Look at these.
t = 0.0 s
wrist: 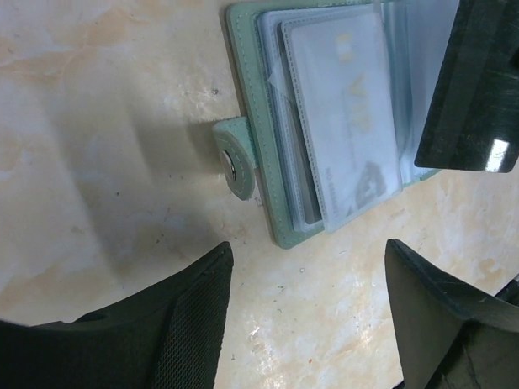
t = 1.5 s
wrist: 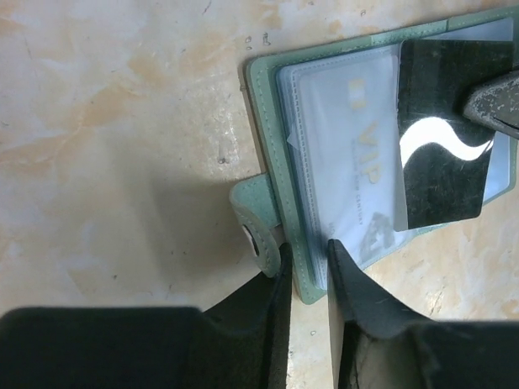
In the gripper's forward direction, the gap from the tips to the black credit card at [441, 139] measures 2.0 inches.
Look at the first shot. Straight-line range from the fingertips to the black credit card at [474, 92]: 4.2 inches.
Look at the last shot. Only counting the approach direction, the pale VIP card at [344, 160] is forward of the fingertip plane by 0.9 inches.
